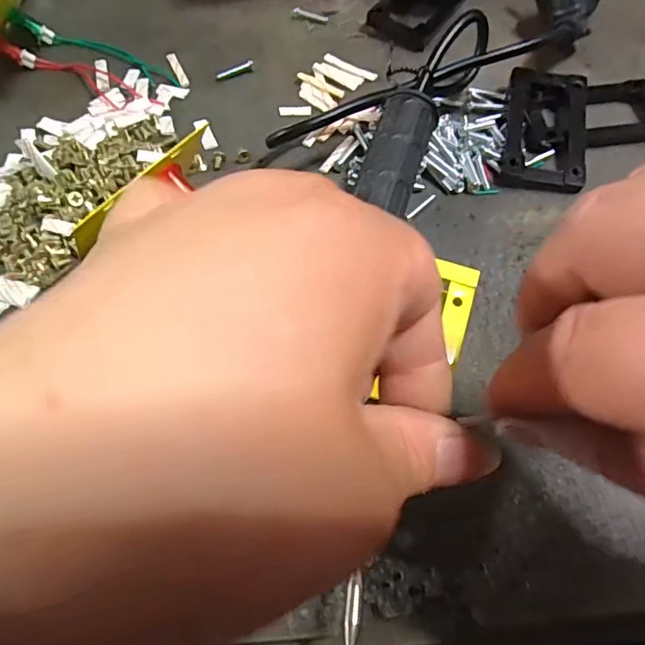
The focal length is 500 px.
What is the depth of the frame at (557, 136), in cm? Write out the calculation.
Edge pixels: (542, 72), (542, 190)
Real span ~ 6.4 cm
Span in pixels = 190 - 72 = 118 px
Distance = focal length * real span / span in pixels = 500 * 6.4 / 118 = 27.1 cm
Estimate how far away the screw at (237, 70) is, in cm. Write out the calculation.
Edge pixels: (215, 77), (253, 64)
Real span ~ 2.4 cm
Span in pixels = sqrt((253 - 215)**2 + (77 - 64)**2) = 40 px
Distance = focal length * real span / span in pixels = 500 * 2.4 / 40 = 30.0 cm
